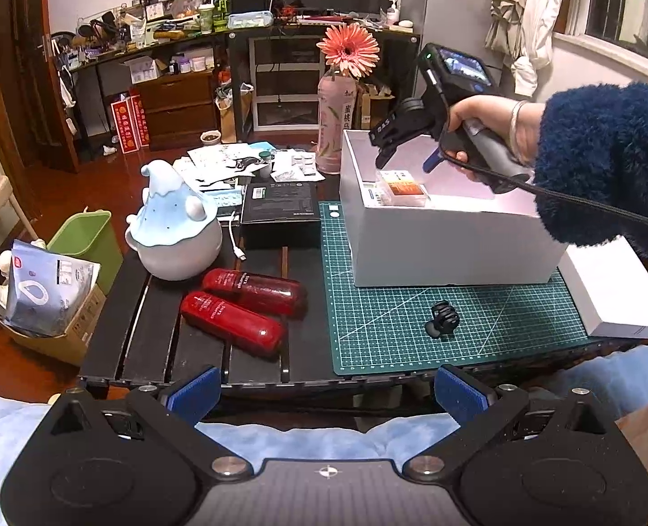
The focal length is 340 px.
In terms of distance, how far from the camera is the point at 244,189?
0.48 m

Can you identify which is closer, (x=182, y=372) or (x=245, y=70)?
(x=182, y=372)

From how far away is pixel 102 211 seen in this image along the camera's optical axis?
99.5 centimetres

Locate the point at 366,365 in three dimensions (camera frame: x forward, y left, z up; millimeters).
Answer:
(318, -42, -101)

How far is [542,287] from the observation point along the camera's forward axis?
1.328 ft

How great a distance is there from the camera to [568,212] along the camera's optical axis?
189 mm

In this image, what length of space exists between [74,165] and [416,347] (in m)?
2.36

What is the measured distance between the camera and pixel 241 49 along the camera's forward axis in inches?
65.76

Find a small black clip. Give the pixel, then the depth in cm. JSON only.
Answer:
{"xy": [443, 324], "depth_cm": 33.1}

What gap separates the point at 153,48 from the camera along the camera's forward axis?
1471 mm

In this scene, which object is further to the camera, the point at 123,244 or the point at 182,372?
the point at 123,244

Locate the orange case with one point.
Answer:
[402, 187]

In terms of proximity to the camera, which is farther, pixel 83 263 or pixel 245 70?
pixel 245 70

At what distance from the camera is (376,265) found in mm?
369

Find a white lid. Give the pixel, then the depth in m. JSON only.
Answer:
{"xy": [614, 290], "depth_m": 0.404}

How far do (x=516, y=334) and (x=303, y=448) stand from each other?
27.5cm

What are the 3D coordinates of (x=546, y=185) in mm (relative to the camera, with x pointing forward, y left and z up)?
(198, -159, 59)

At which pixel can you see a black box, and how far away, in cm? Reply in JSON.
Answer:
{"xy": [281, 205], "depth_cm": 43.9}

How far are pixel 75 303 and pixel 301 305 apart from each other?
0.71 m

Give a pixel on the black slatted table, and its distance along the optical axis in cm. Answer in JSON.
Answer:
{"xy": [150, 317], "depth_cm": 35.2}

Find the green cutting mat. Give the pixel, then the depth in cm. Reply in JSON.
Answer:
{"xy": [398, 349], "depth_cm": 33.3}

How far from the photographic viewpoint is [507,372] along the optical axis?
12.94 inches

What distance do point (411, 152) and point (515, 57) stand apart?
1402 millimetres
